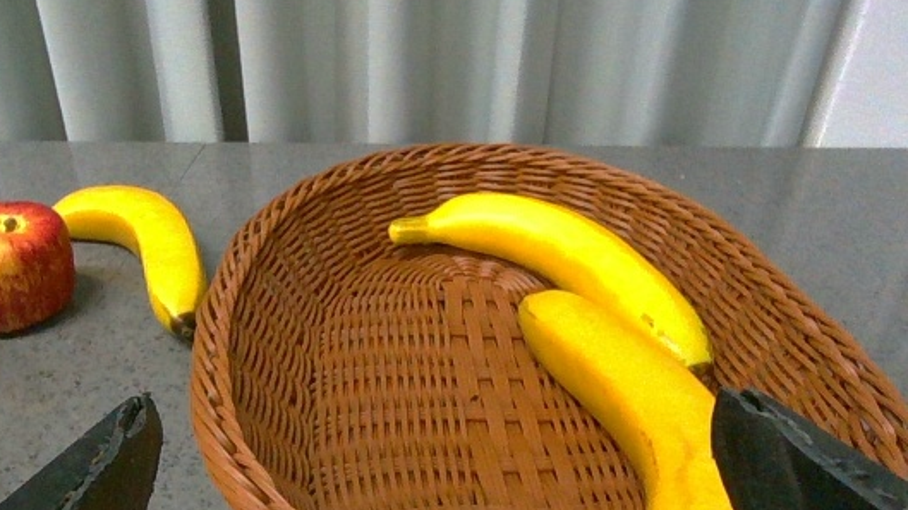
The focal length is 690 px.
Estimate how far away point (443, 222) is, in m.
0.408
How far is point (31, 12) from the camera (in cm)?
62.6
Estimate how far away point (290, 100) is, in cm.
64.9
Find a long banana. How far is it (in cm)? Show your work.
Pixel: (565, 256)
Opposite edges: (440, 208), (701, 319)
Apparent span = sqrt((701 - 440)^2 + (319 - 208)^2) = 284 px
Actual span: about 15.8 cm
Distance from the camera = focal length * actual span / apparent span = 690 * 15.8 / 284 = 38.4 cm
